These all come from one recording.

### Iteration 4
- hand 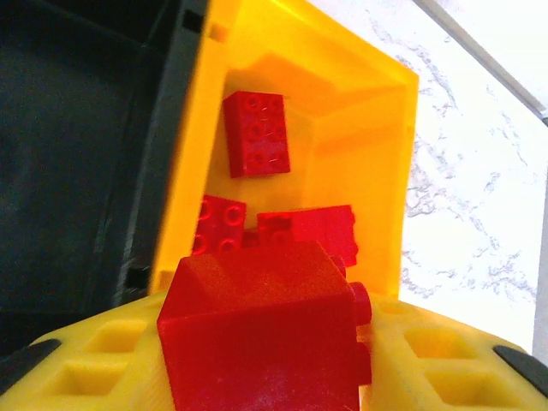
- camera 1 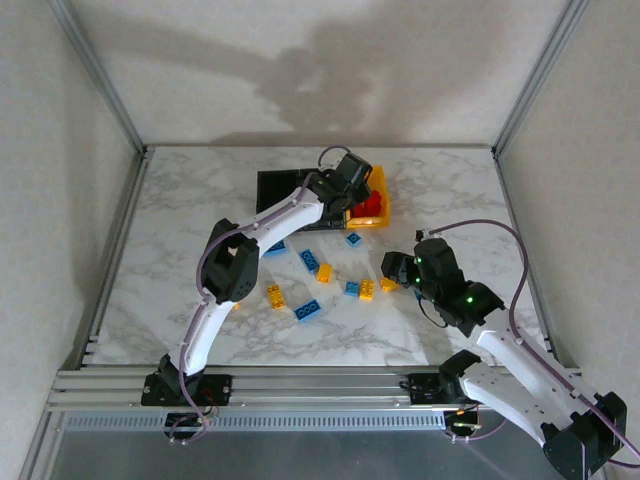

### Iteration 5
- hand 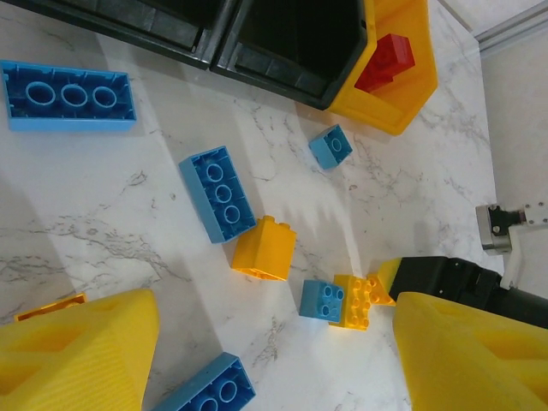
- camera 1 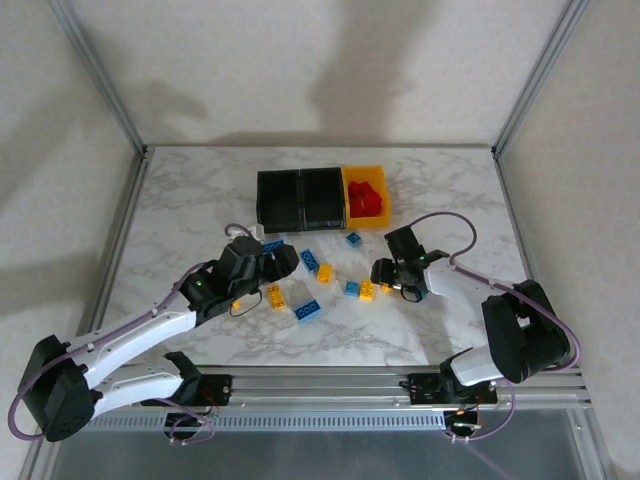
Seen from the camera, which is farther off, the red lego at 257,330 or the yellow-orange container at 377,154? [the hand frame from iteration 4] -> That would be the yellow-orange container.
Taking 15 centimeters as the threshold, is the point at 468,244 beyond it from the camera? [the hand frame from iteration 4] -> Yes
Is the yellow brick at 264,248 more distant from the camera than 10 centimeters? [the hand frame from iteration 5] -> Yes
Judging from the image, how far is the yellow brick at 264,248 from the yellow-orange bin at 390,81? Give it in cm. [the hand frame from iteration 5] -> 26.7 centimeters or so.
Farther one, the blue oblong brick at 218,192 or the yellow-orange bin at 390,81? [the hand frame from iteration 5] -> The yellow-orange bin, I'd say.
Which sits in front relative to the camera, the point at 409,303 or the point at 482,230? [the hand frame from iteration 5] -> Going with the point at 409,303.
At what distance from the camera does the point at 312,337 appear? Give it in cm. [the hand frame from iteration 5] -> 29.8 centimeters or so.
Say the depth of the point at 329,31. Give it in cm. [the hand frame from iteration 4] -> I'd estimate 15.2 centimeters.
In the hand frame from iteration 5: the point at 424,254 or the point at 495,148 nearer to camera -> The point at 424,254 is in front.
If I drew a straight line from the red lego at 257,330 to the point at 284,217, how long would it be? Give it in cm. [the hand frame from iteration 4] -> Around 9.9 centimeters, point to point.
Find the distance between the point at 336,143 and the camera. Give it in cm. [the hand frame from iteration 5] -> 32.9 centimeters or so.
